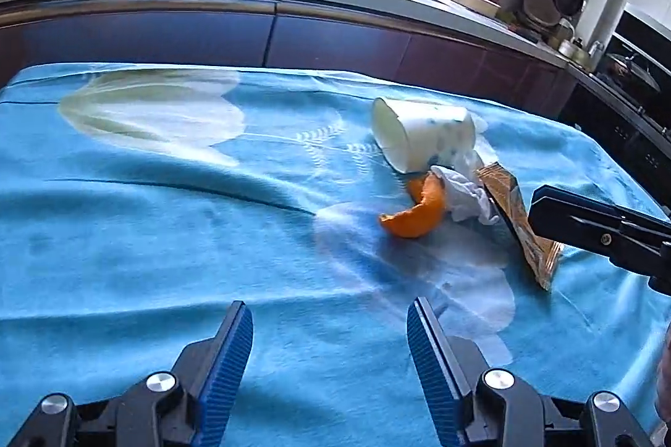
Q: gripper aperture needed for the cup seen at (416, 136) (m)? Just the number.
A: 0.090
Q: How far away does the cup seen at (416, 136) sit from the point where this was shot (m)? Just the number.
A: 0.287
